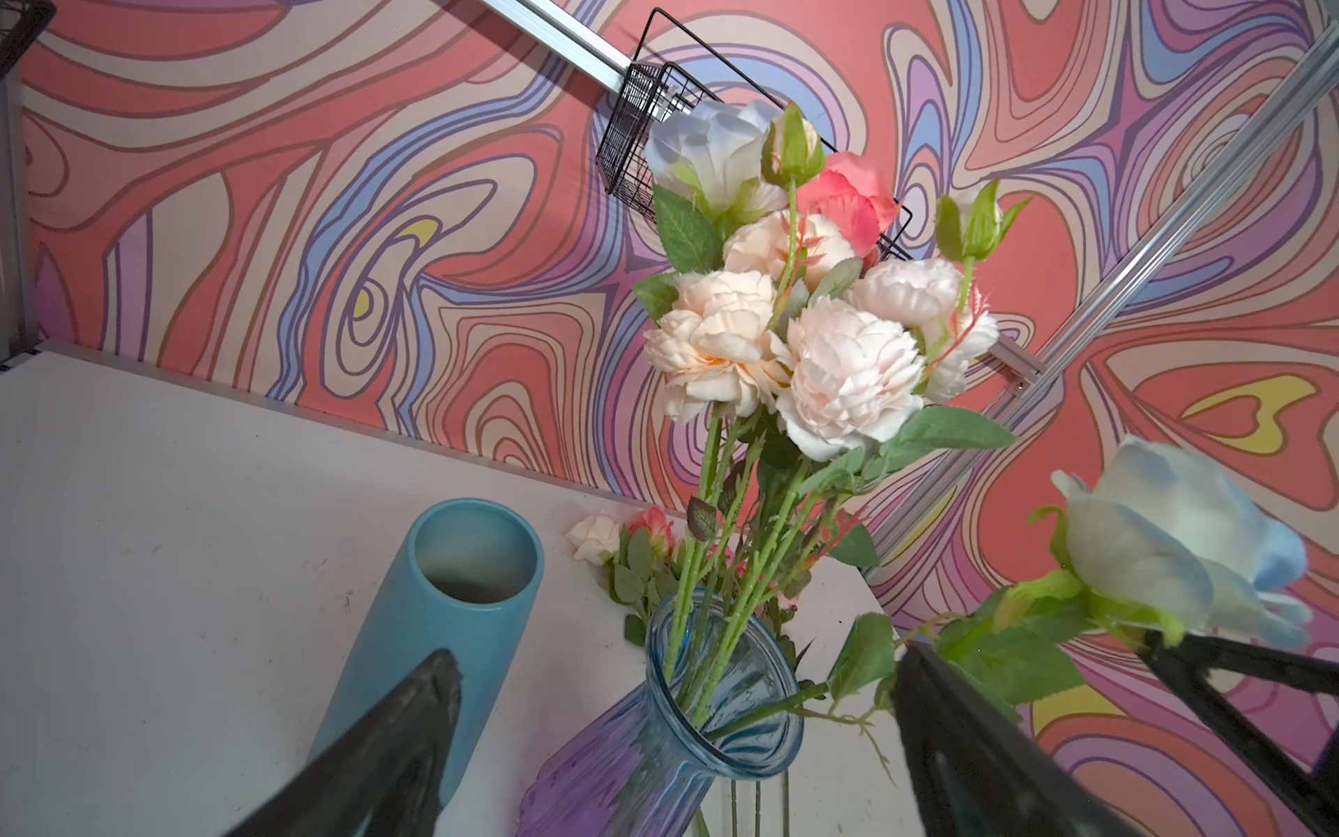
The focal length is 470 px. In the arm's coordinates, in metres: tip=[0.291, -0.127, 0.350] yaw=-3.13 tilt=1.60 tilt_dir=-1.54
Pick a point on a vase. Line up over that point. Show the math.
Vase: at (630, 777)
Spot straight below the gripper: below the image
Gap right in the image ≈ 0.085 m
Gap up in the image ≈ 0.099 m
Image right, in the arm's axes = (cos(yaw), sin(yaw)) = (cos(-3.13), sin(-3.13)) = (-1.000, -0.012)
Image up, in the arm's axes = (-sin(yaw), cos(yaw)) = (0.012, -1.000)
Move = gap right · image right + gap up · image up = 0.085 · (-1.000, -0.012) + 0.099 · (0.012, -1.000) = (-0.084, -0.100) m
Goal = tip + move = (0.291, -0.127) + (-0.084, -0.100) = (0.207, -0.227) m
Length of the move = √((-0.084)² + (-0.100)²) = 0.131 m
Lined up before the move (within 0.02 m)? 0.131 ≥ 0.02, so no
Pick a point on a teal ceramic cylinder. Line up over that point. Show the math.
Teal ceramic cylinder: at (467, 536)
Spot straight below the gripper: below the image
Gap right in the image ≈ -0.056 m
Gap up in the image ≈ 0.158 m
Image right, in the arm's axes = (cos(yaw), sin(yaw)) = (cos(-3.13), sin(-3.13)) = (-1.000, -0.012)
Image up, in the arm's axes = (-sin(yaw), cos(yaw)) = (0.012, -1.000)
Move = gap right · image right + gap up · image up = -0.056 · (-1.000, -0.012) + 0.158 · (0.012, -1.000) = (0.058, -0.157) m
Goal = tip + move = (0.291, -0.127) + (0.058, -0.157) = (0.349, -0.284) m
Length of the move = √(0.058² + (-0.157)²) = 0.167 m
Lined up before the move (within 0.02 m)? 0.167 ≥ 0.02, so no
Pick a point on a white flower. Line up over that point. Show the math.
White flower: at (848, 402)
Spot straight below the gripper: below the image
Gap right in the image ≈ 0.056 m
Gap up in the image ≈ 0.106 m
Image right, in the arm's axes = (cos(yaw), sin(yaw)) = (cos(-3.13), sin(-3.13)) = (-1.000, -0.012)
Image up, in the arm's axes = (-sin(yaw), cos(yaw)) = (0.012, -1.000)
Move = gap right · image right + gap up · image up = 0.056 · (-1.000, -0.012) + 0.106 · (0.012, -1.000) = (-0.055, -0.107) m
Goal = tip + move = (0.291, -0.127) + (-0.055, -0.107) = (0.236, -0.234) m
Length of the move = √((-0.055)² + (-0.107)²) = 0.120 m
Lined up before the move (within 0.02 m)? 0.120 ≥ 0.02, so no
